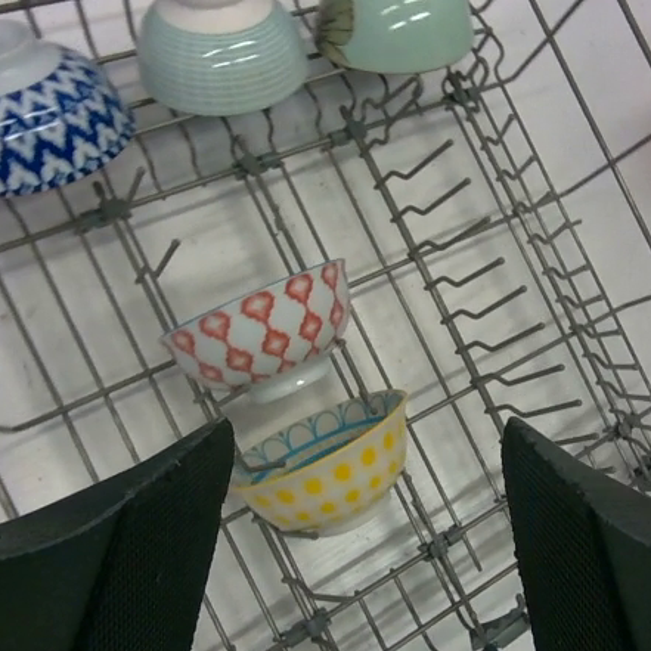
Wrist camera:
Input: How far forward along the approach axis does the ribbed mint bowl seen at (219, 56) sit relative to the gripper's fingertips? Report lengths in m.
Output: ~0.28 metres
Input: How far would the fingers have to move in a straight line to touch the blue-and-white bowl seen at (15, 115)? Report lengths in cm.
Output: ~27 centimetres
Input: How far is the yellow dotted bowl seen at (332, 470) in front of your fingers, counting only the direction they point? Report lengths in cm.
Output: ~7 centimetres
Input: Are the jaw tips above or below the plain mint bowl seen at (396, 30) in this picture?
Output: Below
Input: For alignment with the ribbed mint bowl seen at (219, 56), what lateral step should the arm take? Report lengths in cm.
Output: 9 centimetres left
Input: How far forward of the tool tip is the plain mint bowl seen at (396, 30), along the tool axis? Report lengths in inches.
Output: ~13 inches
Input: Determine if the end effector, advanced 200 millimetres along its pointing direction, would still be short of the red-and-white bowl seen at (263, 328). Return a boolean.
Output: False
